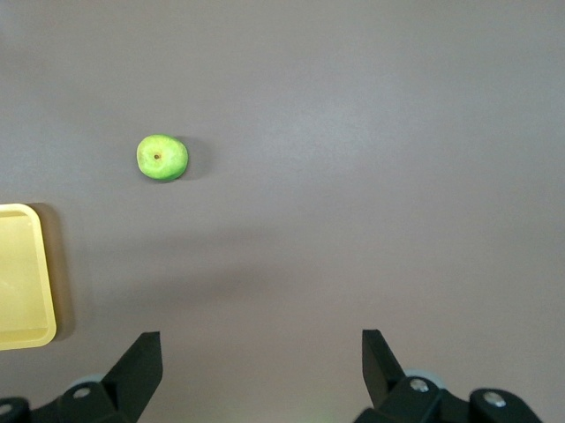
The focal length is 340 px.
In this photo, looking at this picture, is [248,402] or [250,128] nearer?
[250,128]

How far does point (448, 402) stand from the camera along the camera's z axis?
101 mm

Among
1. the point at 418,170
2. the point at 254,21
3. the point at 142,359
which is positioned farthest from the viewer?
the point at 418,170

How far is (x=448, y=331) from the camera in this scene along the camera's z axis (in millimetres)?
676

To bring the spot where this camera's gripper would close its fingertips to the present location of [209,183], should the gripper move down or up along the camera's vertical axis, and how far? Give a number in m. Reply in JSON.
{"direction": "up", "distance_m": 0.113}

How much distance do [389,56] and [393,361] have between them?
617 mm

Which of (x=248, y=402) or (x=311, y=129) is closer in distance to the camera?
(x=311, y=129)

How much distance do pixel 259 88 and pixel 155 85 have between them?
0.185m

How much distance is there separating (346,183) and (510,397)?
0.555 m

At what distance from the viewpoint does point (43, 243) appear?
59.6 cm

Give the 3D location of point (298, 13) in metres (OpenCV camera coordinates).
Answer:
(0.025, -0.354, 0.601)

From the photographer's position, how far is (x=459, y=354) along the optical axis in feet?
2.237

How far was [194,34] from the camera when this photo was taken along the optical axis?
1.962 ft

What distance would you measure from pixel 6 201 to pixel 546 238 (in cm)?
102.3

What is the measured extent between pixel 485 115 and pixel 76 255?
2.641 feet

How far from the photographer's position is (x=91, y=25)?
590 millimetres

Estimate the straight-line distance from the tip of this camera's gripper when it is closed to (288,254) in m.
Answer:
0.484

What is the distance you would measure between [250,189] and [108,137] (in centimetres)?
27.1

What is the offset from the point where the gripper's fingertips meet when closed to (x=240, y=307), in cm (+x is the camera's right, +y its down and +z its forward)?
(-7.3, 12.3, 49.0)

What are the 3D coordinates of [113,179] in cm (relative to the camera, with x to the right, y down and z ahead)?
(-31.2, -6.1, 62.0)

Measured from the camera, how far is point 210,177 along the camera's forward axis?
0.626 m

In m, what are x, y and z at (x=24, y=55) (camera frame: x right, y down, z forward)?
(-0.453, -0.274, 0.590)

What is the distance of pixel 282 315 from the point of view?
658 mm

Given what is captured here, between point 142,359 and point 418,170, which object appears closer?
point 142,359

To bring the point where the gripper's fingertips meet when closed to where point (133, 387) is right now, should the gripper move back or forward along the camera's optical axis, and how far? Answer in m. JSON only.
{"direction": "back", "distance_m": 0.042}

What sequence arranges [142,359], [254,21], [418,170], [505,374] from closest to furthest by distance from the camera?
[142,359], [254,21], [418,170], [505,374]

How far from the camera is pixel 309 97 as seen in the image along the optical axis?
617mm
